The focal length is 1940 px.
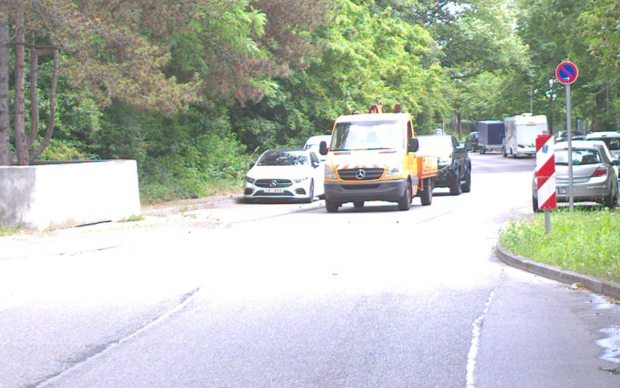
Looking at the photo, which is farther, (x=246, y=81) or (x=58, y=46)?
(x=246, y=81)

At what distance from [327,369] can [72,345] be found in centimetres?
256

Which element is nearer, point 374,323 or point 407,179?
point 374,323

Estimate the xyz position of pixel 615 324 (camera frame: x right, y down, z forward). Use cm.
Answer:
(257, 109, 1620)

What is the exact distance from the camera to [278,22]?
46323mm

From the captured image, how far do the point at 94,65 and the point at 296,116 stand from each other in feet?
95.5

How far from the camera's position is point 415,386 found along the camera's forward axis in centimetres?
1215

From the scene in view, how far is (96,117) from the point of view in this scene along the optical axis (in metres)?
43.2

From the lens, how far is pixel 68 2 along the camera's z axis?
34.9 m

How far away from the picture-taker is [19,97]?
38.2m

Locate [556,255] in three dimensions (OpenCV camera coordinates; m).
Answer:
(2.93, 0.73, 22.95)

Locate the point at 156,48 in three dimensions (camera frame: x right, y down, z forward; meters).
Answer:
(-2.91, -2.74, 37.03)

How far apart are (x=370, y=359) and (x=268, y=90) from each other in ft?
137

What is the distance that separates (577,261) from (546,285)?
5.98 feet

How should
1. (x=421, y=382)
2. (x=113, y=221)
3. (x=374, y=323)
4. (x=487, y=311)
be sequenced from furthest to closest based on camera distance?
(x=113, y=221) → (x=487, y=311) → (x=374, y=323) → (x=421, y=382)

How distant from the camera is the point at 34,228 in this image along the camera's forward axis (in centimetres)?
3004

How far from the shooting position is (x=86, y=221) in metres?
31.8

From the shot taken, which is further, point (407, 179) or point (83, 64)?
point (407, 179)

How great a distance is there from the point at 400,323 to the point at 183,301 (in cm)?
314

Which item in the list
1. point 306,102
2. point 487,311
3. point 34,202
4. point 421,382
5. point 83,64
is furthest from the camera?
point 306,102

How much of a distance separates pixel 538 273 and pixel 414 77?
48954 mm

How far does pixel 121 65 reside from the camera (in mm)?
36311

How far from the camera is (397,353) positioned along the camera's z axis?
553 inches
